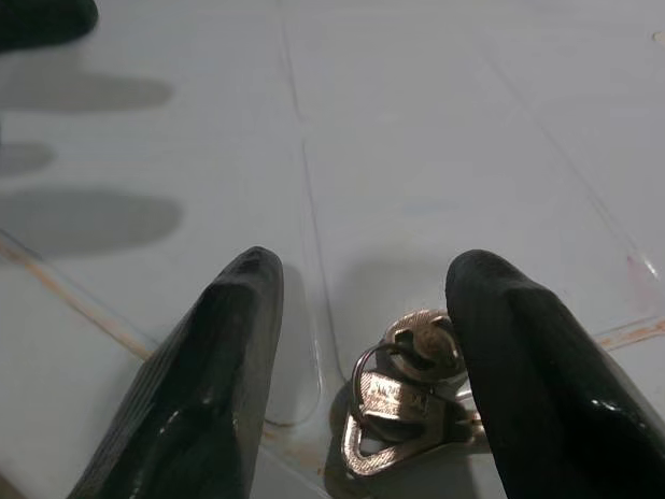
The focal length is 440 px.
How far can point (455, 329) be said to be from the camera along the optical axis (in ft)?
0.297

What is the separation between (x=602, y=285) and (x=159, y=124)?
0.165m

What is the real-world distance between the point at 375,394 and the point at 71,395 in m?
0.068

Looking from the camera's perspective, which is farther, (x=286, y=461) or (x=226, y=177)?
(x=226, y=177)

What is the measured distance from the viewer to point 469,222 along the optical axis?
150 mm

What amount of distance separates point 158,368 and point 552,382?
0.183ft

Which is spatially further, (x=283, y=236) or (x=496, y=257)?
(x=283, y=236)

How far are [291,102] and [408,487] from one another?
0.151 m

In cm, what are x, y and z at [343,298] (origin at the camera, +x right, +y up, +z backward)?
(0.3, -1.4, -12.2)

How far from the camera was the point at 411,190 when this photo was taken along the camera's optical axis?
15.6 cm

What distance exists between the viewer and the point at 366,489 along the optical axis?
9.3 cm

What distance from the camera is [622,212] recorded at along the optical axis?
16.2 cm

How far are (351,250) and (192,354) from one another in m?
0.078

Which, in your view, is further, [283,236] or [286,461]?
[283,236]

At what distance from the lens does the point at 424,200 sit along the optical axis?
0.153m

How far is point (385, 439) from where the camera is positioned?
0.312 ft

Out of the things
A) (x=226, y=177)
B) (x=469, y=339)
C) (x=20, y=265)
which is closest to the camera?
(x=469, y=339)

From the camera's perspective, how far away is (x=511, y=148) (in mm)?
184

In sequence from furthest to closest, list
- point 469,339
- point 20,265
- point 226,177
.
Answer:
point 226,177 → point 20,265 → point 469,339

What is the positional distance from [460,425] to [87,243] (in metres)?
0.110

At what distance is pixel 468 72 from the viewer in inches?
8.79

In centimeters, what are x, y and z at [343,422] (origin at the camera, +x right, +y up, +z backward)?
(0.3, -4.0, -10.0)

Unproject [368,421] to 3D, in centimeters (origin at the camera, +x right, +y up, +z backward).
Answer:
(0.8, -3.7, -9.4)
